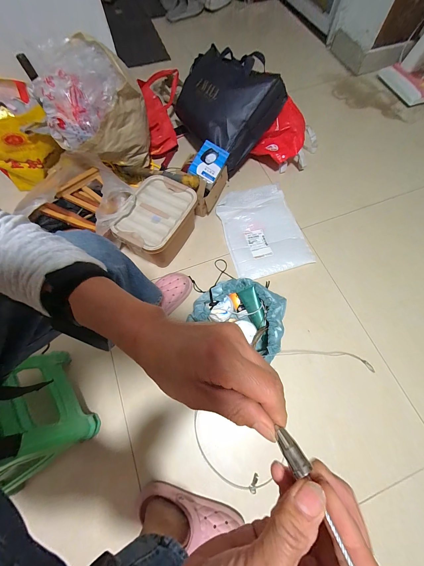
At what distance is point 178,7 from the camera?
4.965ft

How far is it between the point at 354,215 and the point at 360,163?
31.1 centimetres

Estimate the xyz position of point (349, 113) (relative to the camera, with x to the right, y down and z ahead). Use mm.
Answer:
(687, -844, 1151)

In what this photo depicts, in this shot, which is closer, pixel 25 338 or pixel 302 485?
pixel 302 485

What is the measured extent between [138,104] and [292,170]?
0.657 m

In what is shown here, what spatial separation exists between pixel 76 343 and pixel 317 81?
1.664m

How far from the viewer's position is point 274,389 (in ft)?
0.477

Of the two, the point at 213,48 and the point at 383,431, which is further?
the point at 213,48

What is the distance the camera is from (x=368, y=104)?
3.803ft

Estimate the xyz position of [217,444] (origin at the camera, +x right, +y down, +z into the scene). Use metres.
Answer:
(0.014, 0.444, 0.634)

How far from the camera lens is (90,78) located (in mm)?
649

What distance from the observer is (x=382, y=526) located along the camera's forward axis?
648mm

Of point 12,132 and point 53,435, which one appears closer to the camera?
point 53,435

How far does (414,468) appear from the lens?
0.625 metres

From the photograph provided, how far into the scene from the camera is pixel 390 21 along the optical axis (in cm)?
110.7

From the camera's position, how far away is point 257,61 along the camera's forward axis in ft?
2.738

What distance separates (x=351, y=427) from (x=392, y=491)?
206 millimetres

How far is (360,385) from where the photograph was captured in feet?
2.327

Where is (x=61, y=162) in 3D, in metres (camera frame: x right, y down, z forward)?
(-0.503, -0.400, 0.768)

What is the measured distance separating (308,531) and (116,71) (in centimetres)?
100.1

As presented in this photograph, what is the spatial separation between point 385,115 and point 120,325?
159.4cm

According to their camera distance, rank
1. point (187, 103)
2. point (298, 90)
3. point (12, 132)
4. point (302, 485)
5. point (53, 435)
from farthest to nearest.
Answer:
point (298, 90), point (187, 103), point (12, 132), point (53, 435), point (302, 485)

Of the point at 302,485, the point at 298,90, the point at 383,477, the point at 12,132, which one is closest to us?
the point at 302,485
